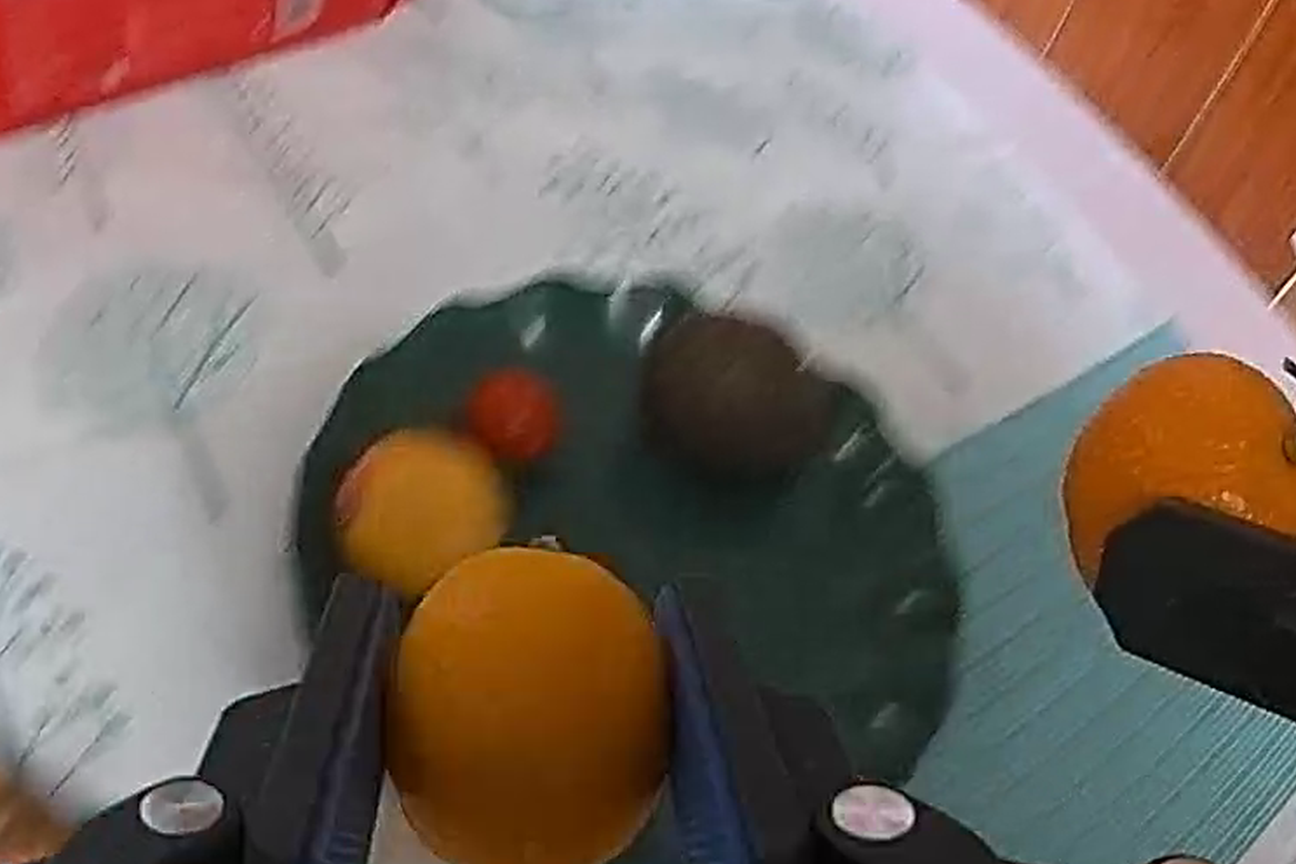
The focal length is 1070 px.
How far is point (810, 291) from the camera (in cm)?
49.2
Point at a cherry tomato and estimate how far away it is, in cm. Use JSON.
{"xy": [516, 415], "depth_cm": 38.8}
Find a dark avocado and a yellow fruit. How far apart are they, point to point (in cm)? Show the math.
Dark avocado: at (734, 392), depth: about 37.9 cm
Yellow fruit: at (424, 506), depth: about 33.4 cm
Offset in the image plane: about 11.3 cm
Depth offset = 37.9 - 33.4 = 4.5 cm
Total distance = sqrt(offset in the image plane^2 + depth offset^2) = sqrt(11.3^2 + 4.5^2) = 12.2 cm
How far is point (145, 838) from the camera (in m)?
0.075
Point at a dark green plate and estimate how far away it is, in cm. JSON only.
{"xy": [864, 554], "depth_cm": 38.8}
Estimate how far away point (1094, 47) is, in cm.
182.6
